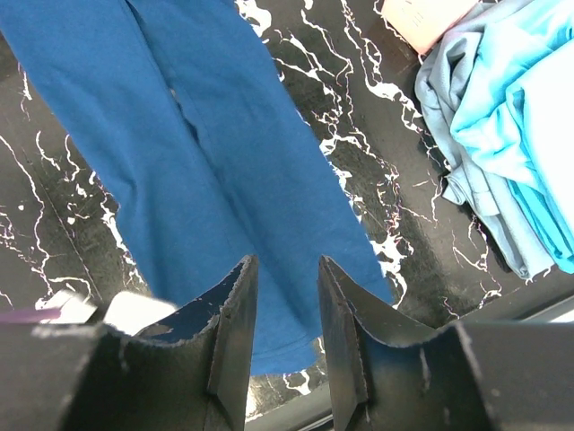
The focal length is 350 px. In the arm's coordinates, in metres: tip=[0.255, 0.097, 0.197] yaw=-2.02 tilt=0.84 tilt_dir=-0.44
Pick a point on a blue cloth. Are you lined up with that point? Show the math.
Blue cloth: at (220, 177)
Where the gripper would land if lowered straight down: (293, 233)
Offset right in the image ≈ -0.065 m
Offset up in the image ≈ 0.052 m
Image right, in the arm's axes = (cos(yaw), sin(yaw)) = (cos(-2.02), sin(-2.02)) = (-0.434, -0.901)
Image up, in the arm's axes = (-sin(yaw), cos(yaw)) = (0.901, -0.434)
Move = offset right * image right + offset up * image up = -0.065 * (-0.434, -0.901) + 0.052 * (0.901, -0.434) = (0.075, 0.036) m
Target = tip + move = (0.255, 0.097) + (0.075, 0.036) = (0.330, 0.133) m
Length of the move = sqrt(0.075^2 + 0.036^2) = 0.083 m
Lined up (within 0.02 m)? 0.083 >= 0.02, so no
